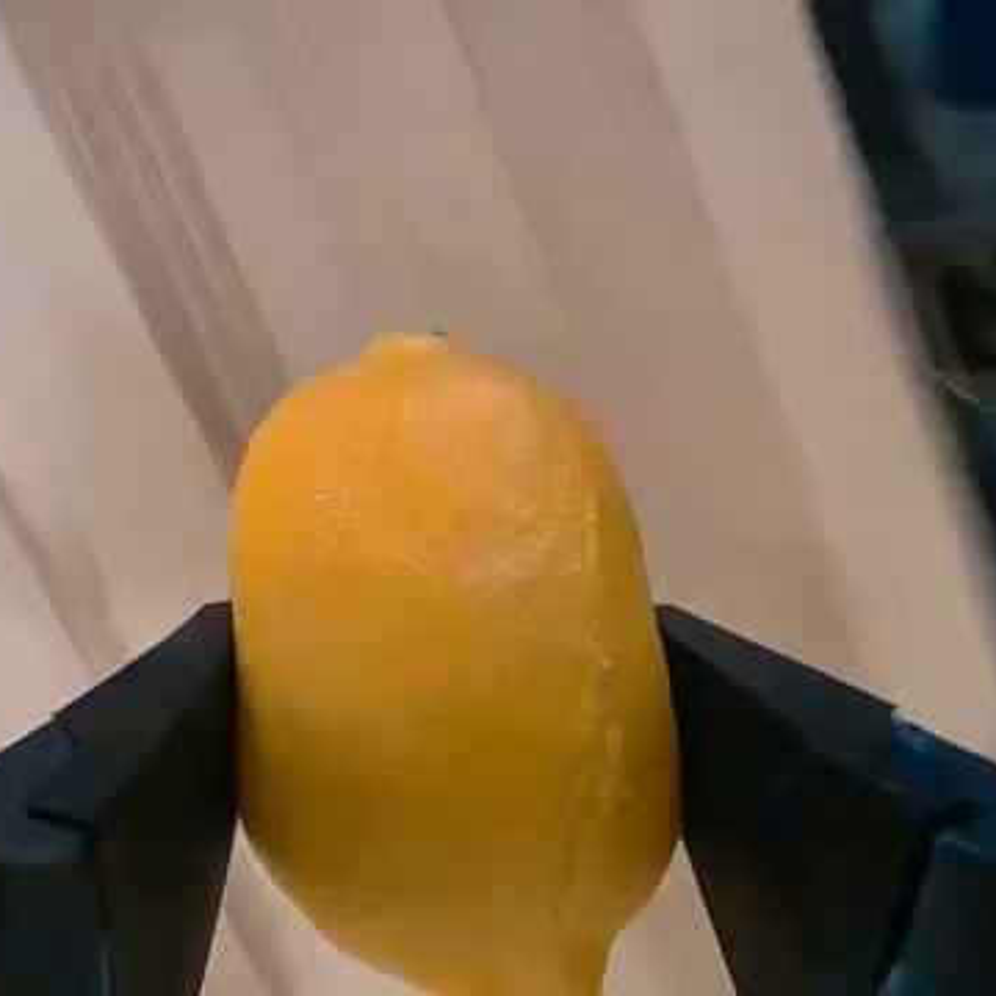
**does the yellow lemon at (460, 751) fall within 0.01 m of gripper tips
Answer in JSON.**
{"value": false}

